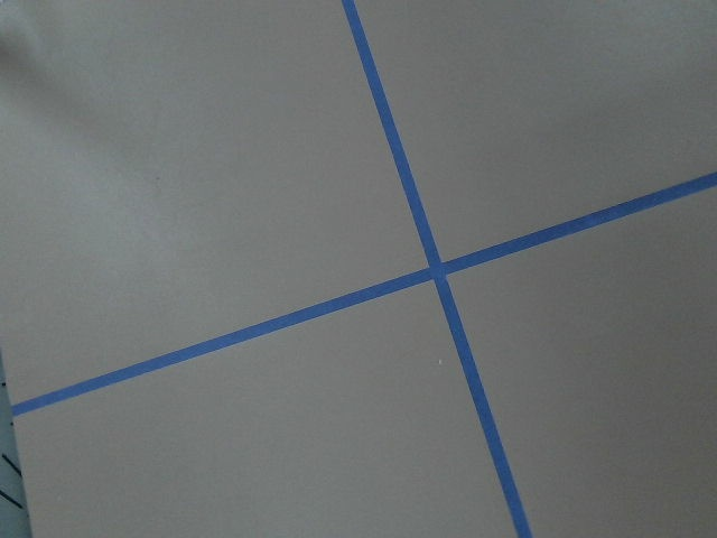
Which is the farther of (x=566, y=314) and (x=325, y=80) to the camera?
(x=325, y=80)

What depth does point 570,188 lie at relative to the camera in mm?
398

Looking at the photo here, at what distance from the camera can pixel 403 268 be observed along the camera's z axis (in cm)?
41.3

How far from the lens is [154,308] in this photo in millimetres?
447

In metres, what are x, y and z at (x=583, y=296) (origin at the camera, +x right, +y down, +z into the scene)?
(0.166, 0.018, 0.386)

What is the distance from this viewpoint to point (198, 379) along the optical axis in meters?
0.43

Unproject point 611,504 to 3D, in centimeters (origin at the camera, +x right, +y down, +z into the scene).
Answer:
(17.8, 16.4, 36.6)

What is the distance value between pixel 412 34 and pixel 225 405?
34.4 centimetres

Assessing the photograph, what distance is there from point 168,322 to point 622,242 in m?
0.37

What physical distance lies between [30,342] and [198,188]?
20.4 centimetres

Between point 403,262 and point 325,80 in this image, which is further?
point 325,80

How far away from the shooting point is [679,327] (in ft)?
1.22

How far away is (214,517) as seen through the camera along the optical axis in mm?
415

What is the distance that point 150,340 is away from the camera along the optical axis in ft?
1.46

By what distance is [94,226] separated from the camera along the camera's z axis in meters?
0.47

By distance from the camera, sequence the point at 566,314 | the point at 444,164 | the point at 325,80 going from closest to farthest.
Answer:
the point at 566,314 → the point at 444,164 → the point at 325,80

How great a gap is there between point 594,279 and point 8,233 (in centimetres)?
51.0

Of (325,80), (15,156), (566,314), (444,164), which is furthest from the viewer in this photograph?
(15,156)

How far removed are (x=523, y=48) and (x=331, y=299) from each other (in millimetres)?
254

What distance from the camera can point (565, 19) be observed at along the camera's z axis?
1.356ft

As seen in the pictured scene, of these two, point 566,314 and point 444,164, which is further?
point 444,164

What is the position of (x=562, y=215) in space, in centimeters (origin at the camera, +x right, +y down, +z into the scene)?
(15.5, -4.3, 39.6)

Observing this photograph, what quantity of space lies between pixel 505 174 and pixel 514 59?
3.72 inches
